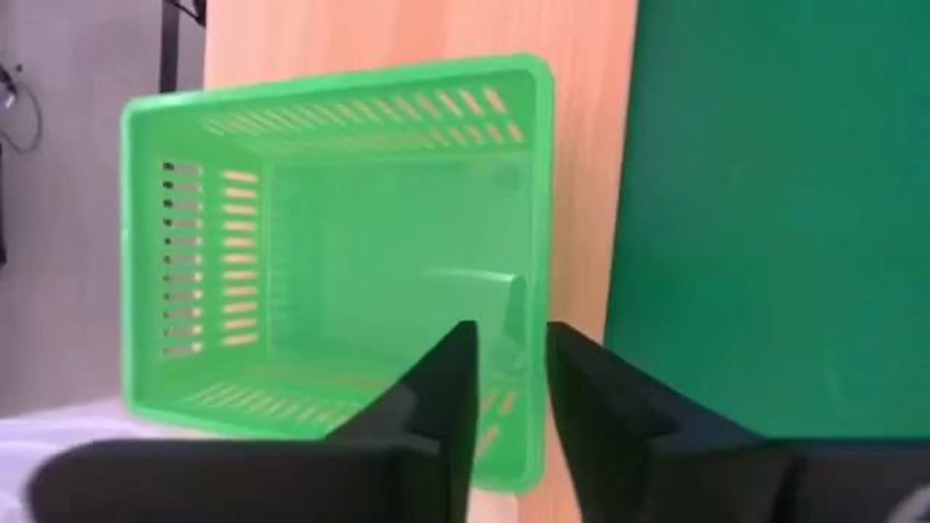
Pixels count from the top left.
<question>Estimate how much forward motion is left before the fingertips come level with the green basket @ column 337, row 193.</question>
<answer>roughly 0.093 m</answer>
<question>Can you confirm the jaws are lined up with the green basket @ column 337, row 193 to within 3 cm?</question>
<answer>no</answer>
